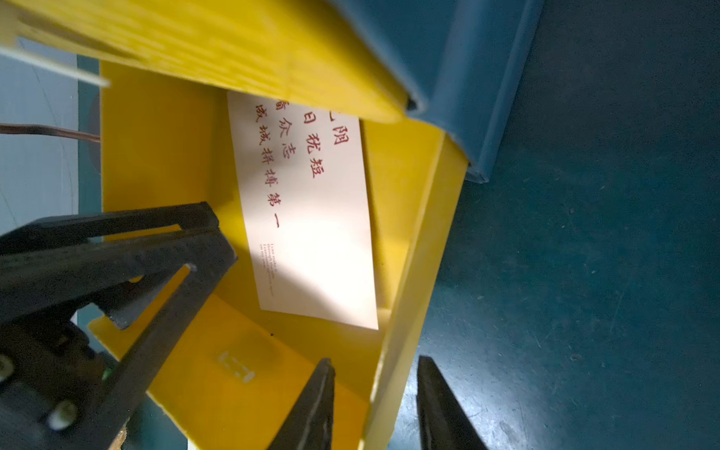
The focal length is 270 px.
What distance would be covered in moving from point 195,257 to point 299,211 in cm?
6.7

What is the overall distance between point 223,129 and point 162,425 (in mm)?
428

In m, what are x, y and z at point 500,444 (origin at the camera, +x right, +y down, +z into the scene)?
(0.100, 0.145, 0.190)

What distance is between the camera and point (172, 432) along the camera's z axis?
37.8cm

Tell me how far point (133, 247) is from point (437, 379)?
103mm

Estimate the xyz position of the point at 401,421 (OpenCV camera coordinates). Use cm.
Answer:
(3.5, 15.2, 22.4)

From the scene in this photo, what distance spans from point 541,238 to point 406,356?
0.12 metres

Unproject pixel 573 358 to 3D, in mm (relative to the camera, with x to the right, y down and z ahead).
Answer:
(137, 80, 169)

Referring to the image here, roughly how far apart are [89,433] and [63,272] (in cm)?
5.0

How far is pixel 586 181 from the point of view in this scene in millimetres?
164

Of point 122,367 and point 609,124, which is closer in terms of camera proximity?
point 122,367

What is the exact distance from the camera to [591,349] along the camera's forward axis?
165 mm

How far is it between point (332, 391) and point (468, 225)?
0.482 ft

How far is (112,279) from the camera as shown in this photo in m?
0.08

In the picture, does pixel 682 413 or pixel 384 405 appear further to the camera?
pixel 682 413

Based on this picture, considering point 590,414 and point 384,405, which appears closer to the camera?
point 384,405

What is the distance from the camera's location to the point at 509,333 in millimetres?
186

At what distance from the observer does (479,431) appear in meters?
0.20

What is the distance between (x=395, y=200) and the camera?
136mm

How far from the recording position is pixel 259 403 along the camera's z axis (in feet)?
0.48

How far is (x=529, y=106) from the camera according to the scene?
177mm
